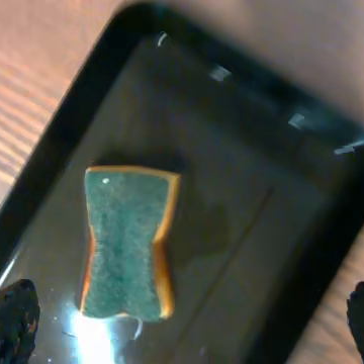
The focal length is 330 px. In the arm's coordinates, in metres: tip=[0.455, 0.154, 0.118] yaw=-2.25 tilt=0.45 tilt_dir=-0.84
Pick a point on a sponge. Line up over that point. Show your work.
Sponge: at (128, 243)
Spot straight below the gripper: (177, 231)
Error right in the image ≈ -0.030 m
Error up in the image ≈ -0.003 m
Image right, in the arm's axes = (cos(yaw), sin(yaw)) = (cos(-2.25), sin(-2.25)) = (-0.628, -0.778)
Image up, in the arm's axes = (-sin(yaw), cos(yaw)) = (0.778, -0.628)
Move = error right × image right + error up × image up = -0.030 × (-0.628, -0.778) + (-0.003) × (0.778, -0.628) = (0.017, 0.025) m
Target = tip + move = (0.455, 0.154) + (0.017, 0.025) = (0.472, 0.179) m
Length of the move = √(0.017² + 0.025²) = 0.030 m
Already lined up (within 0.02 m)? 0.030 ≥ 0.02, so no
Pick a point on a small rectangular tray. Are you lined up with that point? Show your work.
Small rectangular tray: at (292, 202)
Spot straight below the gripper: (177, 231)
Error right in the image ≈ 0.079 m
Error up in the image ≈ 0.020 m
Image right, in the arm's axes = (cos(yaw), sin(yaw)) = (cos(-2.25), sin(-2.25)) = (-0.628, -0.778)
Image up, in the arm's axes = (-sin(yaw), cos(yaw)) = (0.778, -0.628)
Move = error right × image right + error up × image up = 0.079 × (-0.628, -0.778) + 0.020 × (0.778, -0.628) = (-0.034, -0.074) m
Target = tip + move = (0.455, 0.154) + (-0.034, -0.074) = (0.421, 0.080) m
Length of the move = √((-0.034)² + (-0.074)²) = 0.081 m
Lined up (within 0.02 m)? 0.081 ≥ 0.02, so no
